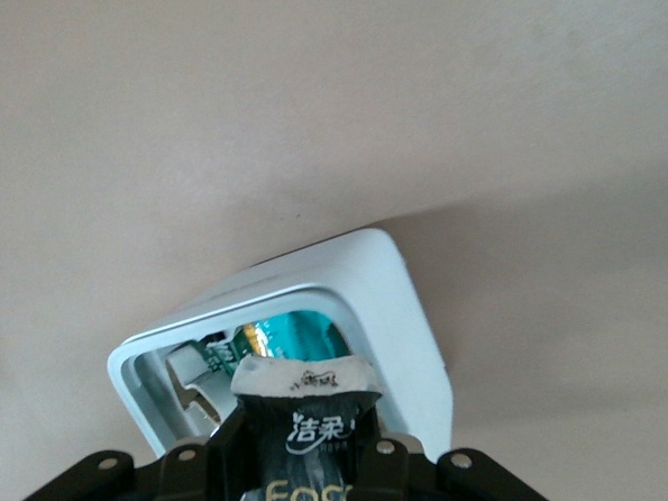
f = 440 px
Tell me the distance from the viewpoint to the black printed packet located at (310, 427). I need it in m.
0.124

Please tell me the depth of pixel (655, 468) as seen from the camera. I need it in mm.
279

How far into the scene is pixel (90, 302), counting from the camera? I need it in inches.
15.4

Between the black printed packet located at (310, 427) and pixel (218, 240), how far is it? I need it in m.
0.227

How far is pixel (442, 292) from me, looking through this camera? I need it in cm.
28.7

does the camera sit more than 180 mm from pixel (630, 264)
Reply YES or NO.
YES

